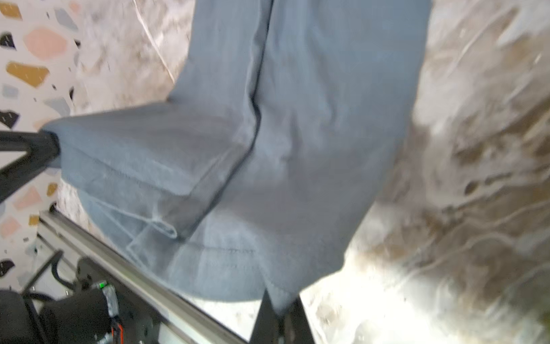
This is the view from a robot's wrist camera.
1. Is point (431, 244) nearer the camera than point (255, 304), or is it the reverse?
point (431, 244)
2. am i right that point (422, 181) is further from camera than point (58, 110)
No.
3. How far is point (464, 155) from me, looking through this camera? Measure in inches.
5.3
4. In three-dimensional space, how far apart are point (255, 304) and point (58, 110)? Measure in inches.
21.9
5. Estimate how far from the lens point (220, 88) is. Measure in inches.
9.1
